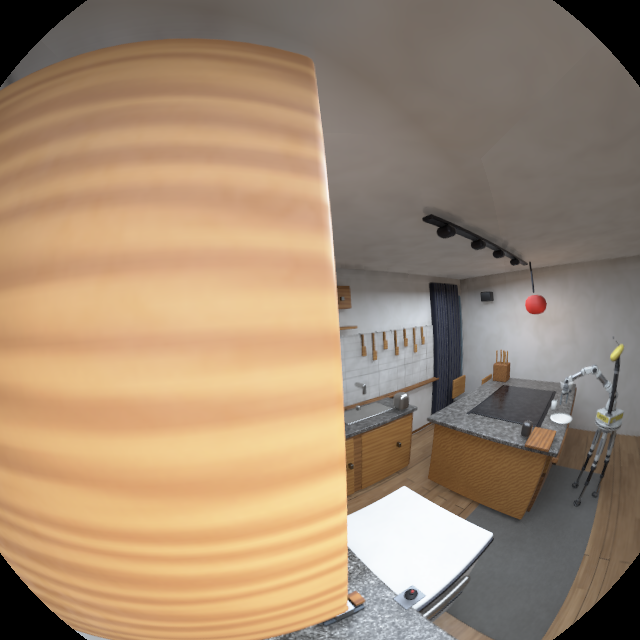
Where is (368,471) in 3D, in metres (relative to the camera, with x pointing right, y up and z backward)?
(0.556, -1.735, -2.316)

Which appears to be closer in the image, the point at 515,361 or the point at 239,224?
the point at 239,224

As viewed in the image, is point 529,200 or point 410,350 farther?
point 410,350

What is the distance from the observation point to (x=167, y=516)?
0.103m

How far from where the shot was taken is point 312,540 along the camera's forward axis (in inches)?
6.01

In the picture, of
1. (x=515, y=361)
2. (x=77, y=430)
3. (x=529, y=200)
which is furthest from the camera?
(x=515, y=361)

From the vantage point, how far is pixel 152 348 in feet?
0.369

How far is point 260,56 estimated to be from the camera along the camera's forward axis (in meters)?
0.137

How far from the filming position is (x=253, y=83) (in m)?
0.136

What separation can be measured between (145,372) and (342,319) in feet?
9.372

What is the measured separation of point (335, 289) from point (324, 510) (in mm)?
186

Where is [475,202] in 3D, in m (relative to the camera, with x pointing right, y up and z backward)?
(0.904, 0.683, -1.064)

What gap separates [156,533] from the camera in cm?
9.5

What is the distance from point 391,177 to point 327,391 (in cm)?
107.0

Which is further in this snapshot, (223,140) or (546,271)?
(546,271)

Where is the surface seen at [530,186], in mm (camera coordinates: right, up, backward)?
(1094, 694, -752)

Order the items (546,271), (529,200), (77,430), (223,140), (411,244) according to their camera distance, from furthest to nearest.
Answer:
(546,271) → (411,244) → (529,200) → (223,140) → (77,430)

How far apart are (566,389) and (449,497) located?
170.5 cm

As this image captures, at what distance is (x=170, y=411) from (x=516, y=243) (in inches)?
106.49

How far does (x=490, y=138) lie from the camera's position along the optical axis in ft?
1.733

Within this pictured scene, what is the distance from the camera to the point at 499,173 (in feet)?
2.399

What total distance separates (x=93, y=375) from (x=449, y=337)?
4.541 m

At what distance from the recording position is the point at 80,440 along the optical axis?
82 millimetres
